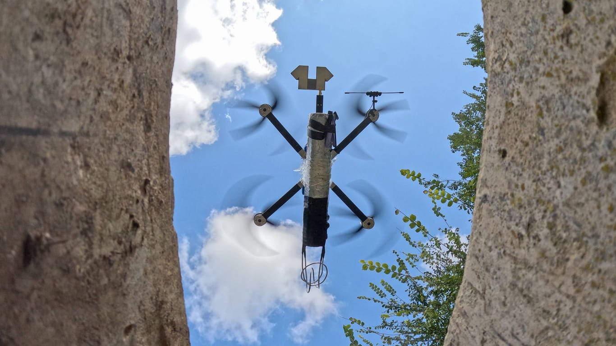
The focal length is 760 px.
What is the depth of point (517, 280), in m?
1.246
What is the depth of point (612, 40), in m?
1.137
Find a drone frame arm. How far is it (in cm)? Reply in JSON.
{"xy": [286, 134], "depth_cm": 213.2}
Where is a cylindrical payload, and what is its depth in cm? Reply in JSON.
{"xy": [318, 178], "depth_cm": 205.9}
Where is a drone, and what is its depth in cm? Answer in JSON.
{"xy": [318, 169], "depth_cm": 206.1}
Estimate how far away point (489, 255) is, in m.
1.294
